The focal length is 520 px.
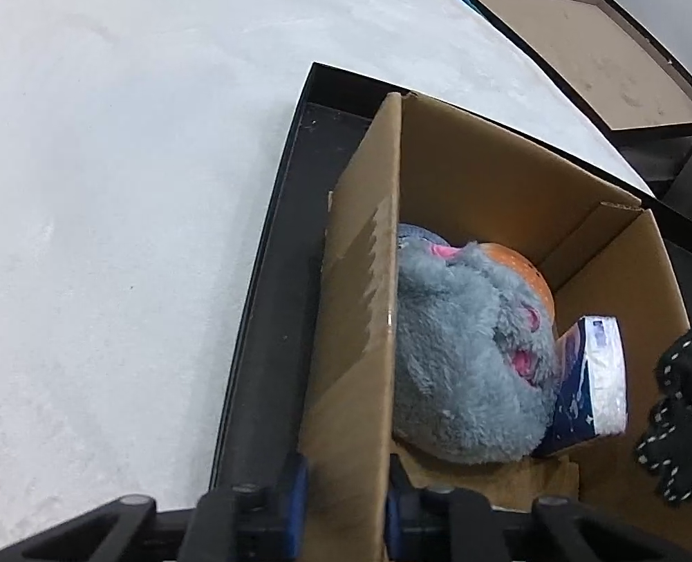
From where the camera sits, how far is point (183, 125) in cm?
30.8

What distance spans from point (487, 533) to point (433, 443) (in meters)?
0.12

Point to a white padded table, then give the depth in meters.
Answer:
[41, 194], 0.246 meters

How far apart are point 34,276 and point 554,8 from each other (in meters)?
0.80

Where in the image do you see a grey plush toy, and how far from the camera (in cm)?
[462,359], 17.8 cm

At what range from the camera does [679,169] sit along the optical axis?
1.995 ft

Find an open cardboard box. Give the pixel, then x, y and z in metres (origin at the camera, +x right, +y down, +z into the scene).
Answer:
(496, 160), at (0.069, -0.057, 0.227)

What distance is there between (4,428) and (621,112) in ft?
2.28

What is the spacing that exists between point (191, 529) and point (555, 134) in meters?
0.47

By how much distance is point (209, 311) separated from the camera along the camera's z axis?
0.23 metres

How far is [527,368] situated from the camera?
0.628 feet

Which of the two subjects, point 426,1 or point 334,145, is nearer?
point 334,145

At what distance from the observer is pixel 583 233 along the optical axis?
0.833ft

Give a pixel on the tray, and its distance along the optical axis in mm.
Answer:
[276, 270], 255 mm

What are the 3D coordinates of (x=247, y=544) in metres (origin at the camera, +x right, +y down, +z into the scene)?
(-0.019, 0.049, 0.087)

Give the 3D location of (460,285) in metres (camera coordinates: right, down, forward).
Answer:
(0.042, 0.001, 0.188)

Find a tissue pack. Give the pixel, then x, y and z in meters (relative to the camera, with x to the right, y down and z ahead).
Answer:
(594, 380), at (0.097, 0.037, 0.181)

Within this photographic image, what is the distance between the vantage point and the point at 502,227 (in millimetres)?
256

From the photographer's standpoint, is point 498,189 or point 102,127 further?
point 102,127

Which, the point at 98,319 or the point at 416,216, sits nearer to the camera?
the point at 98,319

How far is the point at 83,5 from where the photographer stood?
0.37 metres

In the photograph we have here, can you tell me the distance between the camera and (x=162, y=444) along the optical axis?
0.624 ft
